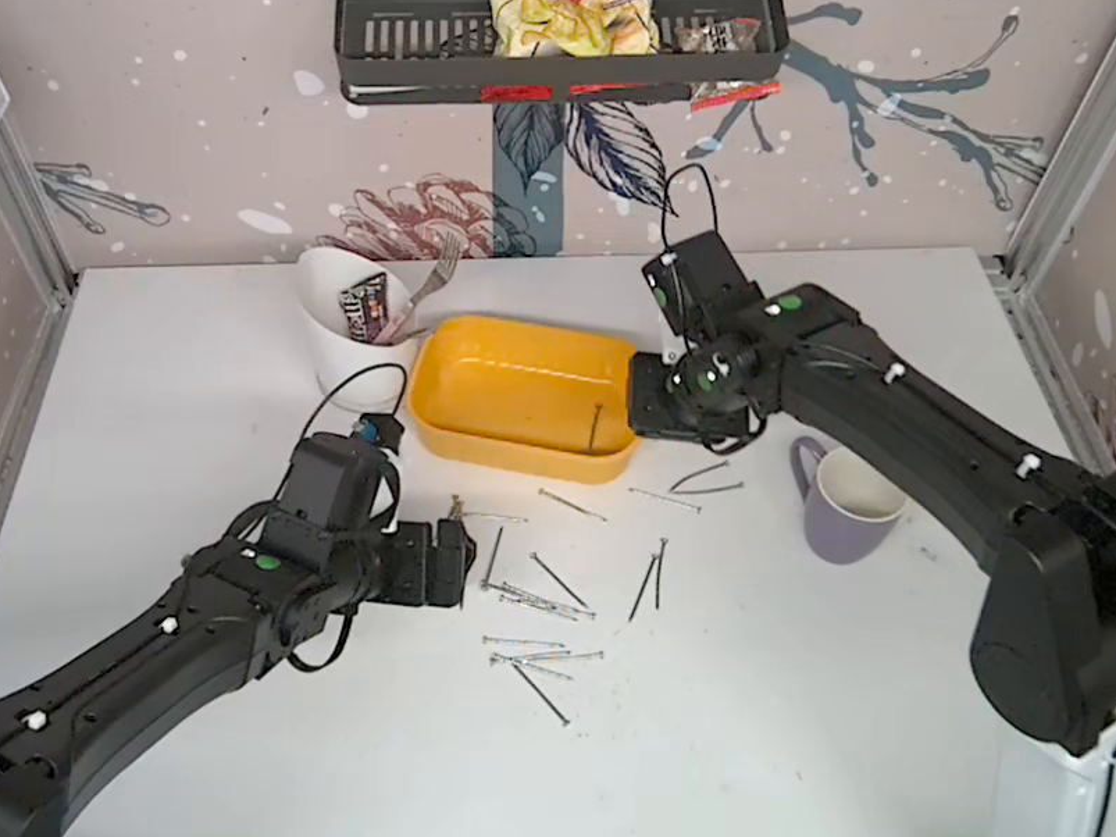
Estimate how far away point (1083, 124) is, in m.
1.111
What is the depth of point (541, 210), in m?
1.235
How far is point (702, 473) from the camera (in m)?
1.046
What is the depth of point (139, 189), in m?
1.206
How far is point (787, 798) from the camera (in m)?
0.847
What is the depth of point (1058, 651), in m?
0.501
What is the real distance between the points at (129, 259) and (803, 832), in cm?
97.6
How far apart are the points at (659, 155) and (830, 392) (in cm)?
63.2
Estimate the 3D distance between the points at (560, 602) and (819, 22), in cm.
65.3
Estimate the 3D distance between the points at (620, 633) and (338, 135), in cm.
62.4
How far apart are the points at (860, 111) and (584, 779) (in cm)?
78.2
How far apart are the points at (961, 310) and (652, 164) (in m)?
0.418
